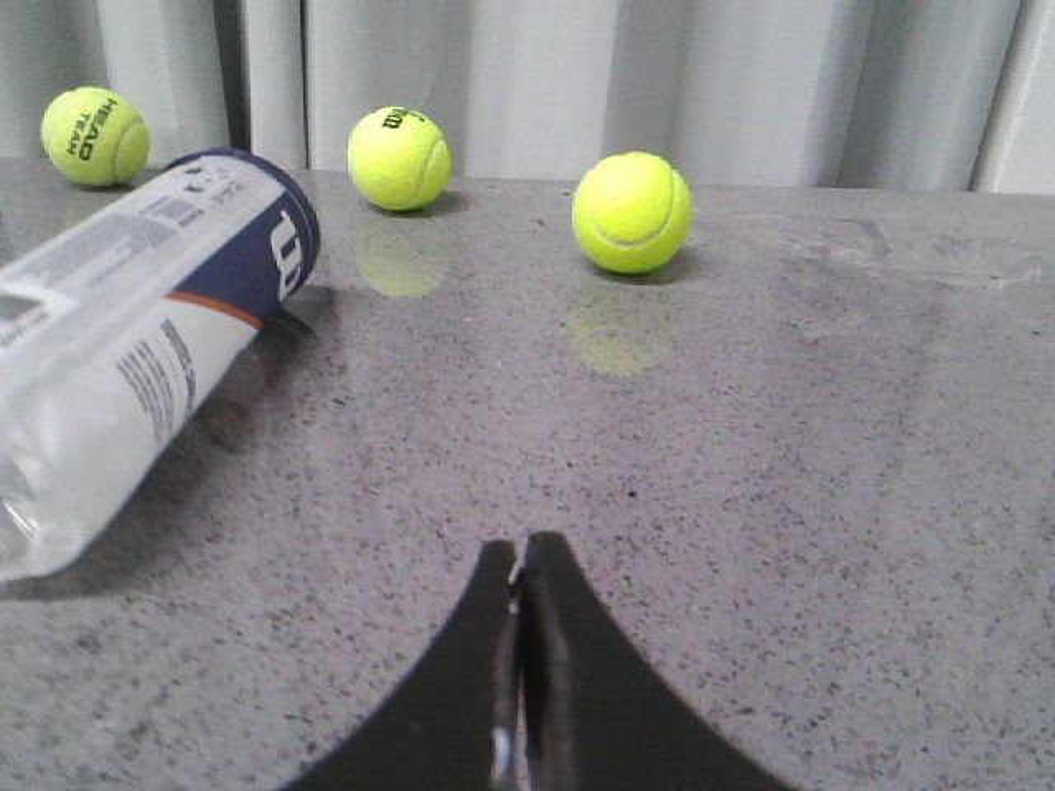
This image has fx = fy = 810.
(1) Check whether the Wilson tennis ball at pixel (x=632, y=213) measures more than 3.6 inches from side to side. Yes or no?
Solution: No
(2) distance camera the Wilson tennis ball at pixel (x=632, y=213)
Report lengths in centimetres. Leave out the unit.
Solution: 42.9
